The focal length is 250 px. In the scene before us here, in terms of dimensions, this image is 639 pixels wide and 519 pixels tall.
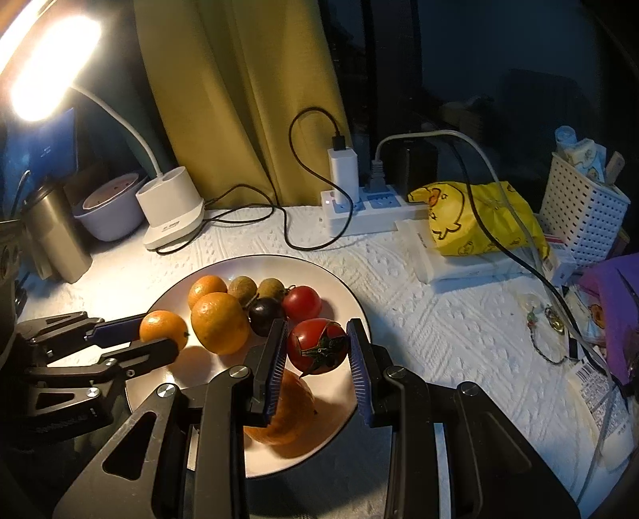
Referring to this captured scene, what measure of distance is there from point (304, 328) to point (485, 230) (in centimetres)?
15.6

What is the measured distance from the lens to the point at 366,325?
0.148m

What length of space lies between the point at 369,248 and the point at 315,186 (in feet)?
0.396

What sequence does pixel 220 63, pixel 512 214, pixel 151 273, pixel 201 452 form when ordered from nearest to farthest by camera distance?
pixel 201 452 < pixel 512 214 < pixel 220 63 < pixel 151 273

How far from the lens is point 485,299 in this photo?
0.180m

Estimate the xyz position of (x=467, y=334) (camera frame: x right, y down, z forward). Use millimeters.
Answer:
(117, 57, 159)

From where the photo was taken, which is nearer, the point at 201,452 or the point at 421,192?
the point at 201,452

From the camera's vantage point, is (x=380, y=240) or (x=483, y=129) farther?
(x=483, y=129)

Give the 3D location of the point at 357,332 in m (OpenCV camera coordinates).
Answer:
(0.018, 0.032, 0.105)

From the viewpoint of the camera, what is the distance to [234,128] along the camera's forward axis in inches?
10.16

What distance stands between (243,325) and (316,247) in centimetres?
12.5

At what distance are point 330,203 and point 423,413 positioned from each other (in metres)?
0.252

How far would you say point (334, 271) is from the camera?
8.96 inches

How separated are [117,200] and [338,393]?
37.6cm

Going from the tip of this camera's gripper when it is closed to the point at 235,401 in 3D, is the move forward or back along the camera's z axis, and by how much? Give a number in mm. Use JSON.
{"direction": "back", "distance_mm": 64}

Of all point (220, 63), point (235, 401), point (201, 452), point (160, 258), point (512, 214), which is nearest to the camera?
point (201, 452)

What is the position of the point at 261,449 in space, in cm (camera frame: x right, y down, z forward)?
(-3.0, 10.4, 10.4)

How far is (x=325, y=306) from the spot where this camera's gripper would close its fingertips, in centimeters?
5.4

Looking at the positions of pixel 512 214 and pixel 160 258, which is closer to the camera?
pixel 512 214

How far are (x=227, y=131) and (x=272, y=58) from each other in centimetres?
10.8

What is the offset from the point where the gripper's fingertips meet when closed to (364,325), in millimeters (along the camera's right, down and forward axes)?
(29, 3, 19)

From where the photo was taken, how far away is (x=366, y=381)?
7.7 centimetres

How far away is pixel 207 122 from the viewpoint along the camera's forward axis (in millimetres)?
256

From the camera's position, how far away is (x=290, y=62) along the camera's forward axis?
0.194 meters

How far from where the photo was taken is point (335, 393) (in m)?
0.127

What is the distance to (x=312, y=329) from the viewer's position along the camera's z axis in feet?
0.355

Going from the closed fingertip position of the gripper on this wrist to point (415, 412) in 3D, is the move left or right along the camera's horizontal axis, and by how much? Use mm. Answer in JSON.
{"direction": "right", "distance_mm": 28}
